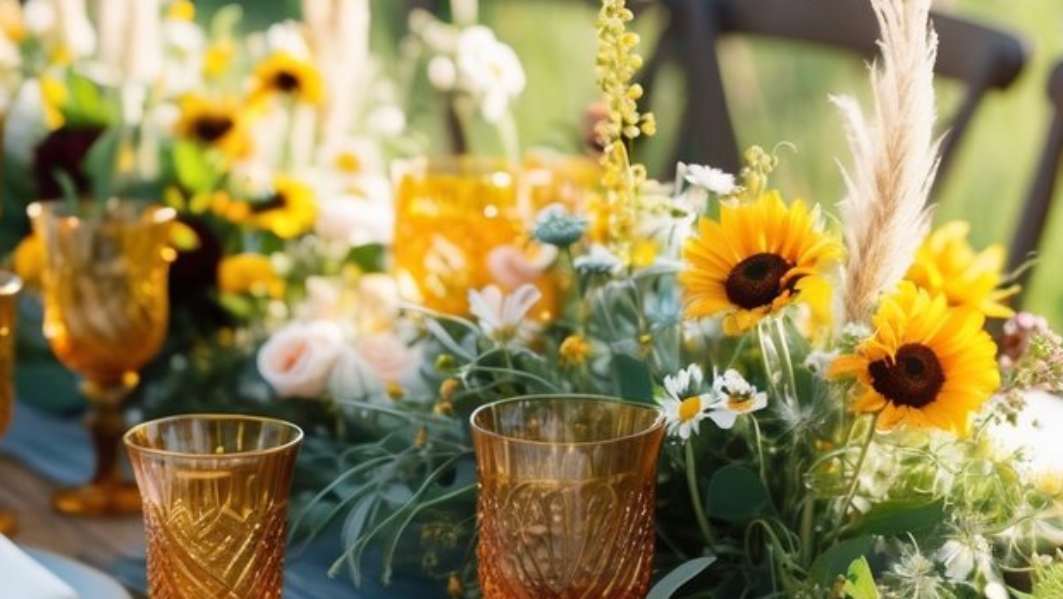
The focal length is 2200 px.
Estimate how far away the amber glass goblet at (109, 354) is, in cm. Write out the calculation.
Endpoints: (101, 205), (109, 516)
True size: about 21.3 cm
Size in pixels = sqrt((109 - 101)^2 + (516 - 205)^2) = 311 px
Depth = focal length * true size / size in pixels = 2200 * 21.3 / 311 = 150.7 cm
